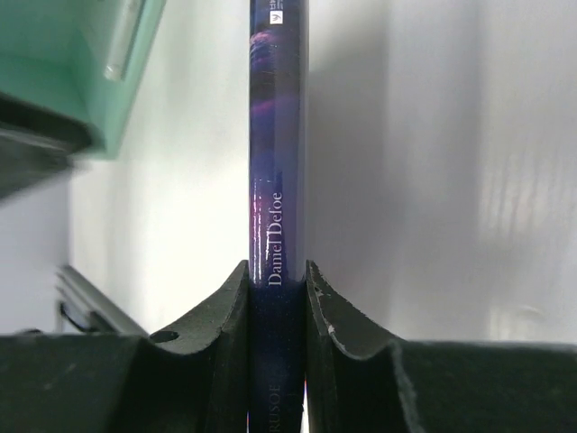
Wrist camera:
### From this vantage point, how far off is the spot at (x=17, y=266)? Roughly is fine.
26 inches

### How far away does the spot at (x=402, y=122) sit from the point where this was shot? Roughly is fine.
8 inches

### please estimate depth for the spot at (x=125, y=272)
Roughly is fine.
20 inches

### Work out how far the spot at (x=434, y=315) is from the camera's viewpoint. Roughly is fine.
7 inches

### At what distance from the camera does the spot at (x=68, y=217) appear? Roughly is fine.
28 inches

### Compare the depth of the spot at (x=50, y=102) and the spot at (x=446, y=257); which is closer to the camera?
The spot at (x=446, y=257)

